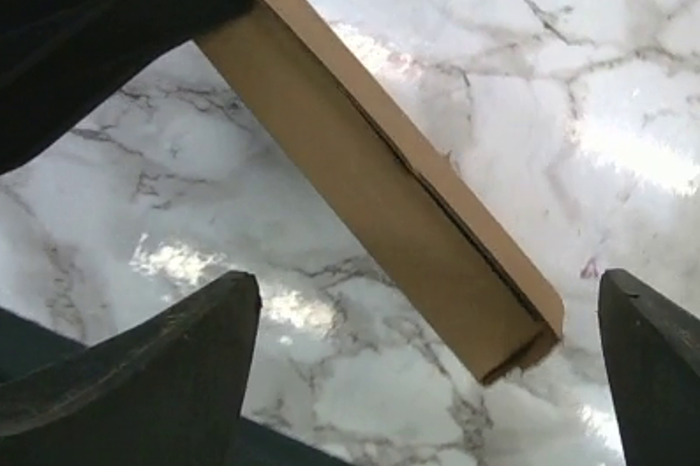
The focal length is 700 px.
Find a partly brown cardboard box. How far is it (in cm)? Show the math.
Pixel: (397, 193)
Opposite edges: (247, 15), (537, 361)
Apparent size = √((537 - 247)² + (361 - 15)²) = 451 px
Physical size ≈ 12.1 cm
Depth = focal length · physical size / apparent size = 700 · 12.1 / 451 = 18.8 cm
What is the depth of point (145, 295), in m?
0.28
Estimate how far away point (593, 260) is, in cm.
27.3
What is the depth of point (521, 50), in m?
0.27
